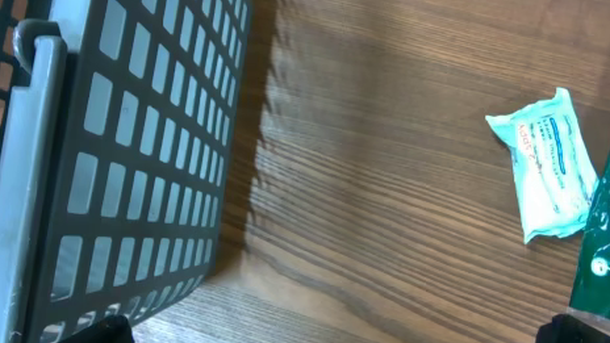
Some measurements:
Lateral offset direction of the small teal packet relative to the TCP: left or right?
Confirmed: right.
In gripper-forward terms, how far away is the small teal packet from the tips?
Still 10.8 in.
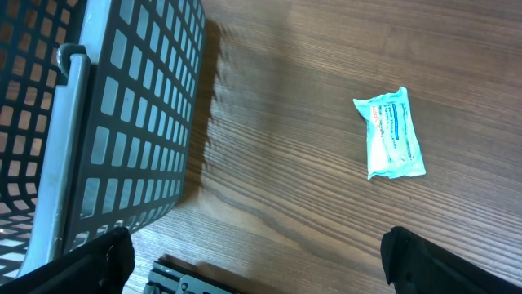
Lateral offset direction of the small teal packet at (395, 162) relative to the TCP: left or right?
Confirmed: right.
In gripper-forward terms, how far away is the small teal packet from the tips?
Still 9.4 in.
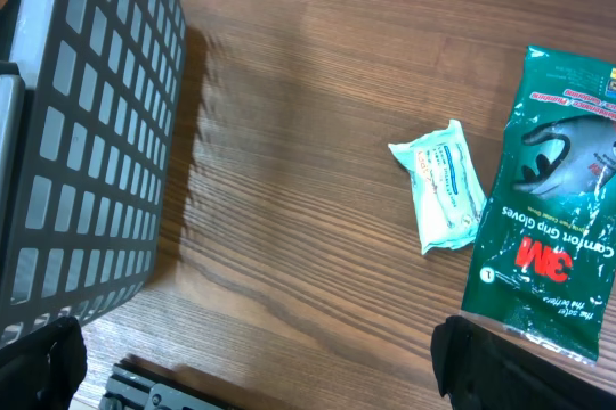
Lateral offset direction of the small teal packet relative to the TCP: left or right?
Confirmed: right.
In gripper-forward terms, how far away is the small teal packet from the tips?
Still 10.0 in.
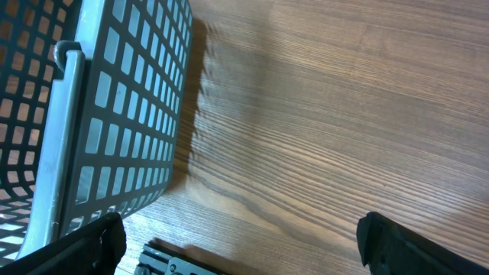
Lateral offset direction of the grey basket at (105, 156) relative to the TCP: left or right?
Confirmed: left.
In gripper-forward terms, how far away is the grey basket from the tips?
Still 4.1 in.
